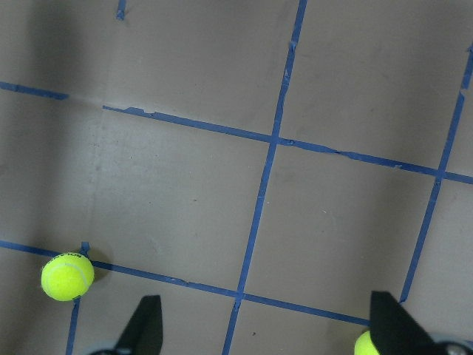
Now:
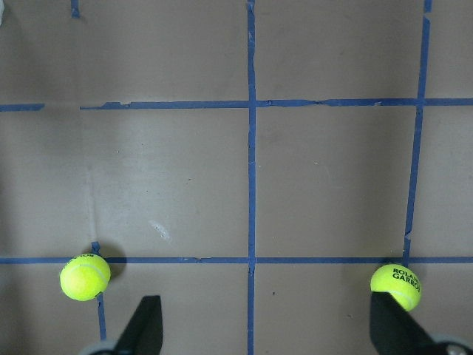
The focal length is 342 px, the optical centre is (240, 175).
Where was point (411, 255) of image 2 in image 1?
hidden
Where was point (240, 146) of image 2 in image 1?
[253, 179]
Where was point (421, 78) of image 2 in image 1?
[445, 151]
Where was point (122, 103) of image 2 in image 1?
[145, 111]
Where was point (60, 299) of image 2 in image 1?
[35, 293]
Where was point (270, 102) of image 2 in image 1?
[292, 142]
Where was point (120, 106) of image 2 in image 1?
[143, 114]
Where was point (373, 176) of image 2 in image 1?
[379, 237]
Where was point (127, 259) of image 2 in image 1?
[113, 267]
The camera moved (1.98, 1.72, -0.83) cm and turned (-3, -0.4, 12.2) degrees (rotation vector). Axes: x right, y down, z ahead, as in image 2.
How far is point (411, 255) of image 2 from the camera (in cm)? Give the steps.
Match in image 1: hidden, so can't triangulate
Depth by eye ≈ 52.5 cm
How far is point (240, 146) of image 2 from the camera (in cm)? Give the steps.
Match in image 1: (253, 179)
Lens distortion: small
With the camera's turn undone = (253, 179) rotated by (3, 0.4, -12.2) degrees = (254, 158)
Shift in x = 254 − 240 = 14 px
Pixels from centre = 254 − 240 = 14 px
Depth = (focal length × move right − pixels from centre × move ahead) ÷ shift = (342 × 1.98 − 14 × (-0.83)) ÷ 14 = (677.16 − (-11.62)) ÷ 14 = 688.78 ÷ 14 = 49.2 cm
